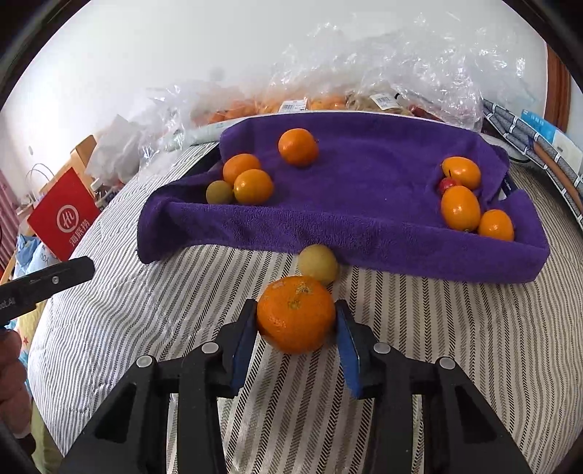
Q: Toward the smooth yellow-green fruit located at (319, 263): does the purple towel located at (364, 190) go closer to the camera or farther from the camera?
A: Closer.
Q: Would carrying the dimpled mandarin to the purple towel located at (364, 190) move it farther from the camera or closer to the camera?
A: Farther.
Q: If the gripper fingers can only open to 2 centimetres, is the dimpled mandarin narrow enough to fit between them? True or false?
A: False.
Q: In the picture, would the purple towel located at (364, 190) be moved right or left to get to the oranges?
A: Left.
